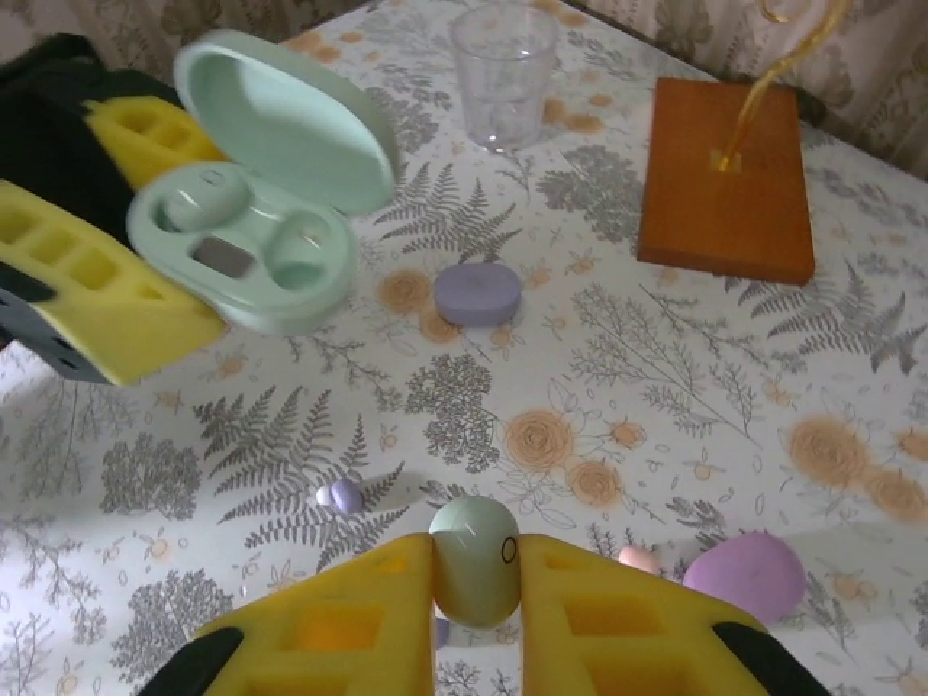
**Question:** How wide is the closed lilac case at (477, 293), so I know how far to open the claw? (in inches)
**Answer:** about 2.3 inches

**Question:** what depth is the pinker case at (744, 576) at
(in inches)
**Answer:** about 11.0 inches

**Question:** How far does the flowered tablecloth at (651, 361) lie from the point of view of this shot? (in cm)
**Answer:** about 37.6 centimeters

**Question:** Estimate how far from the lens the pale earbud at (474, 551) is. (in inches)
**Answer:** about 3.4 inches

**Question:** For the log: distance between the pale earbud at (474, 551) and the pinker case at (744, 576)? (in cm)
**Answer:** about 25.0 centimeters

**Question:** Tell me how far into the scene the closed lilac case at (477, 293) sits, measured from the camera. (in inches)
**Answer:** about 14.9 inches

